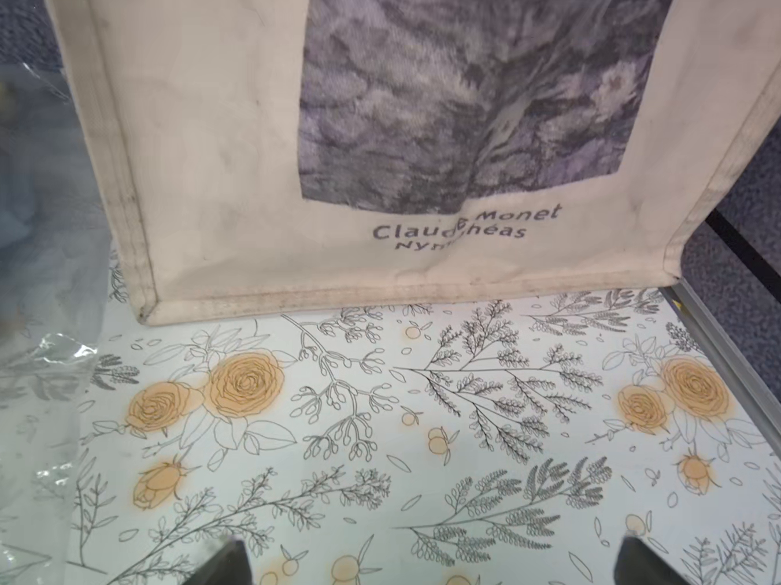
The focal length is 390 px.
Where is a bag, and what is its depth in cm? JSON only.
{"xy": [343, 146], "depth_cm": 16.3}
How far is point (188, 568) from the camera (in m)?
0.159
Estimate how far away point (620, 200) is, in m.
0.234
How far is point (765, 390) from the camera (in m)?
0.248
